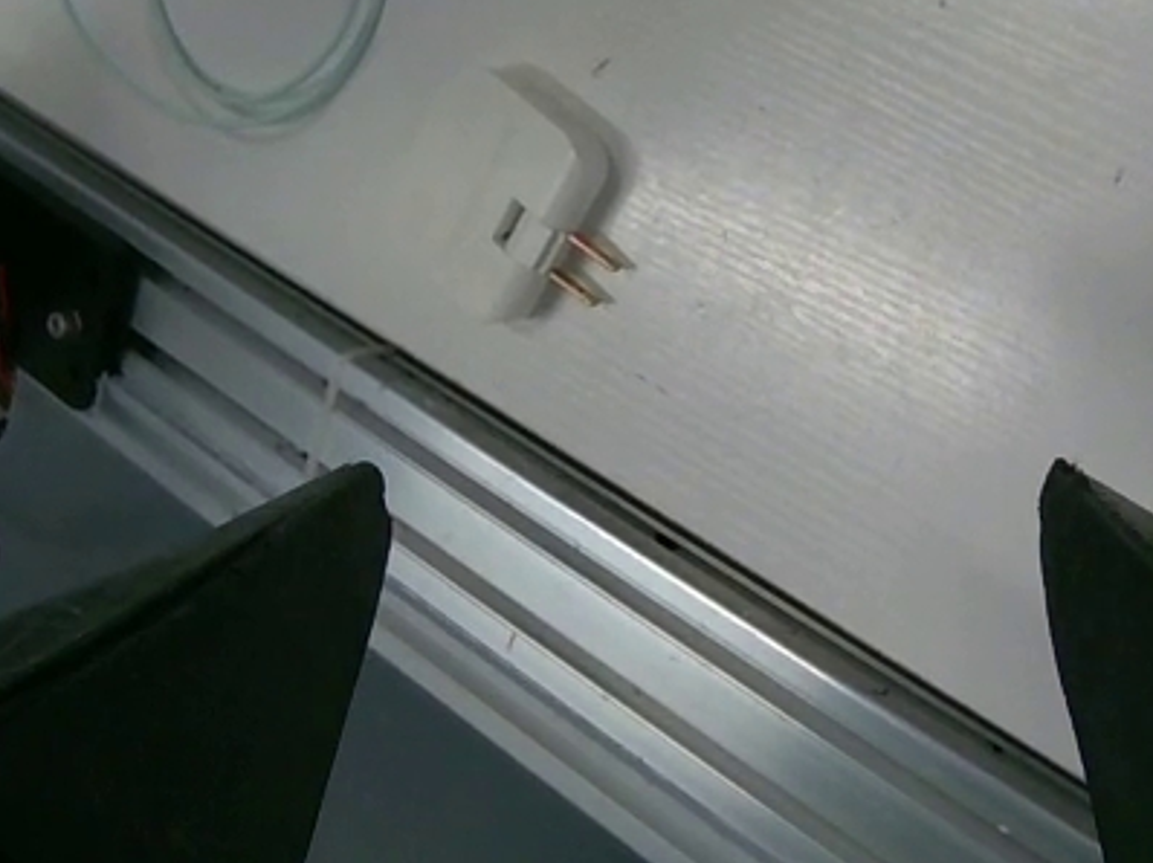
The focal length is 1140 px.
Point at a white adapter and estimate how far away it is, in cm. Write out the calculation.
Position in the image: (514, 143)
Edge pixels: (502, 69), (546, 296)
Apparent size = sqrt((546 - 502)**2 + (296 - 69)**2) = 231 px
Real size ~ 6.5 cm
Depth = focal length * real size / apparent size = 1140 * 6.5 / 231 = 32.1 cm
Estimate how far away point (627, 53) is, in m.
0.317
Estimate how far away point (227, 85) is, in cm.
39.3
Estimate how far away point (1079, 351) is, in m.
0.269
